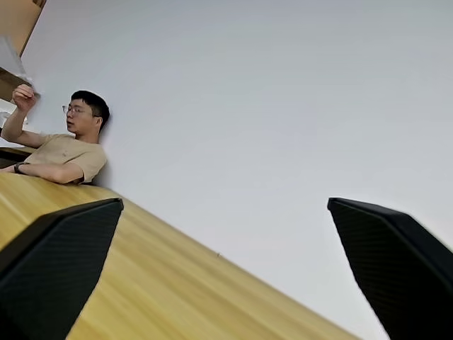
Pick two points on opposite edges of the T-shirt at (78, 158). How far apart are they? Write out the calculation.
True size: about 30.8 cm
Edge pixels: (41, 145), (102, 167)
Size in the image = sqrt((102 - 41)^2 + (167 - 145)^2) = 65 px
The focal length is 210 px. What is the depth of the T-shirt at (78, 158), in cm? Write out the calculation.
Depth = focal length * true size / size in the image = 210 * 30.8 / 65 = 99.5 cm
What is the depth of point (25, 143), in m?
1.048
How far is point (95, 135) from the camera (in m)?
1.138
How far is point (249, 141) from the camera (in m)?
0.829
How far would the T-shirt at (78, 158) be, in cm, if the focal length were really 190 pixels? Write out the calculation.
Depth = focal length * true size / size in the image = 190 * 30.8 / 65 = 90.0 cm
